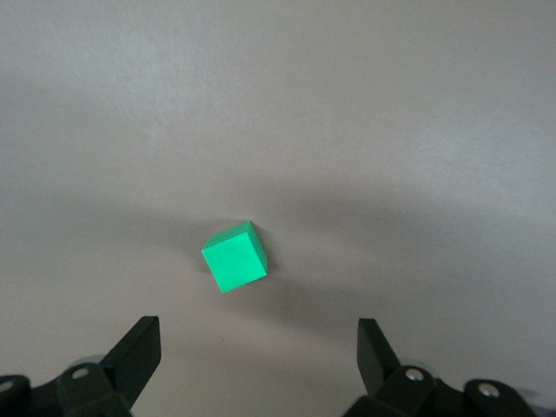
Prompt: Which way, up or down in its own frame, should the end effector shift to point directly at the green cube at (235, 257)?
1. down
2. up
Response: 2

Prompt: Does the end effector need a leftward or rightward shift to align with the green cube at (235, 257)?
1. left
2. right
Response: 1

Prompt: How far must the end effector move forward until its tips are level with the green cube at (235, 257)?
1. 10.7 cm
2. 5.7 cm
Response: 2

